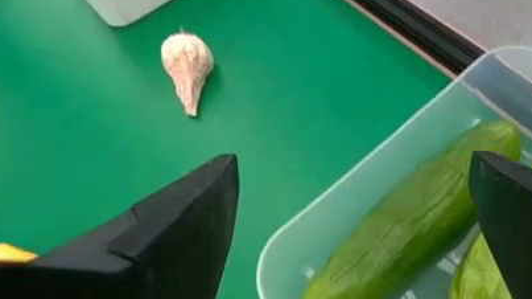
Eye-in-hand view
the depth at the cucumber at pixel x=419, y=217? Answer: 231 millimetres.
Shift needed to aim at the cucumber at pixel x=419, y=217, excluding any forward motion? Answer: Right by 50 millimetres; down by 85 millimetres.
